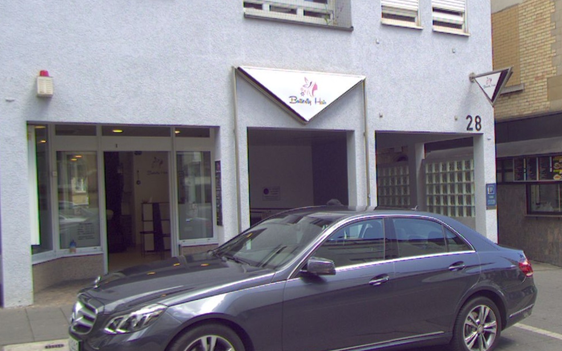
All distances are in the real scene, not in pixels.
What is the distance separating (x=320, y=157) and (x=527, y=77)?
6.44 m

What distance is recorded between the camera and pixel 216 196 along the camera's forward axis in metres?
8.99

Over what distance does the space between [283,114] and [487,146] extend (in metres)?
4.77

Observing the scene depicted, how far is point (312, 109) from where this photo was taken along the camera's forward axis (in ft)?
31.2

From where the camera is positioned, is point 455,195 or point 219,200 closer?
point 219,200

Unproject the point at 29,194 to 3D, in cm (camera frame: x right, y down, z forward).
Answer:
(-345, 26, 800)

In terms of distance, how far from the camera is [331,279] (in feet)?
15.6

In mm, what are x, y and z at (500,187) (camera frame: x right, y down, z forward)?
(5741, 290, 14300)

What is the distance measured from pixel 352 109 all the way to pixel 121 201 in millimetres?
8041

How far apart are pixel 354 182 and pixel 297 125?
148 cm

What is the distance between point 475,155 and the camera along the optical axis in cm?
1153

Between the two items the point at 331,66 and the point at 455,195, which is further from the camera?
the point at 455,195

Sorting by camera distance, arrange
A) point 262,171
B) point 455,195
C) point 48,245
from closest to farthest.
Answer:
point 48,245 < point 455,195 < point 262,171

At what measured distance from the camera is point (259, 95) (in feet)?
30.3

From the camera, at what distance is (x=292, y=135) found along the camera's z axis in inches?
704

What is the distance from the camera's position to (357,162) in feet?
33.1

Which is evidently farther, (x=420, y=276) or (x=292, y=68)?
(x=292, y=68)

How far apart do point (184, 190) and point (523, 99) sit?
8.84m

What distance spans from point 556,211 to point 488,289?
8190 millimetres

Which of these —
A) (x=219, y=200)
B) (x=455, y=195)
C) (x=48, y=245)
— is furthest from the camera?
(x=455, y=195)

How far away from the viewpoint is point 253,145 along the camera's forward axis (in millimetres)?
17304

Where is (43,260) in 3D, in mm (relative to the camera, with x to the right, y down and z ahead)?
(-3696, 1291, 8998)

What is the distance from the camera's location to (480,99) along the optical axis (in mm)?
11489
